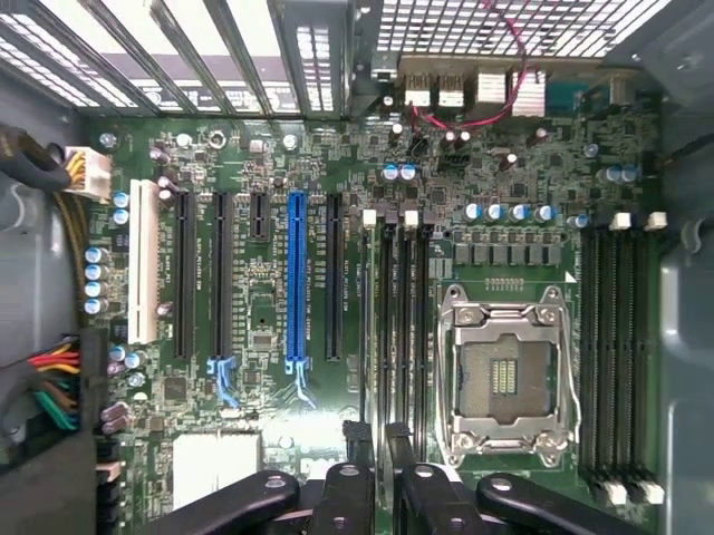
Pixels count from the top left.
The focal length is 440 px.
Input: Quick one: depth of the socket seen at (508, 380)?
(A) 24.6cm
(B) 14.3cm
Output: A
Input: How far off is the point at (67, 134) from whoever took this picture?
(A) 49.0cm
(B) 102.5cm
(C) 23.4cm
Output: C
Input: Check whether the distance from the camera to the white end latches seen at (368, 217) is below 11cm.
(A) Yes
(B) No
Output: B
